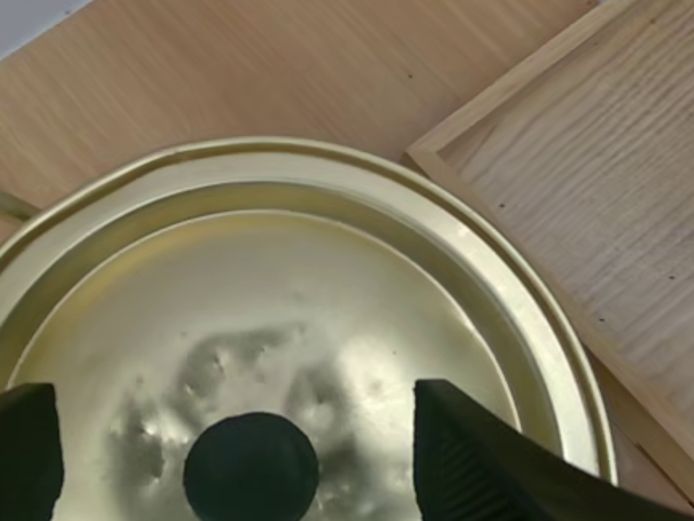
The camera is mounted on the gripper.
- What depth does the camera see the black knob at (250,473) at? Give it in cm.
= 12.1
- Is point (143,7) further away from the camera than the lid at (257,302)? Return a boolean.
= True
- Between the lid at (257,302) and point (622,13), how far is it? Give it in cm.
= 19.2
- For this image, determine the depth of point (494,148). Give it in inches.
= 9.6
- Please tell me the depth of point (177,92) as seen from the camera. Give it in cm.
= 25.5
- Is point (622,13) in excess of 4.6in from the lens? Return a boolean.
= True
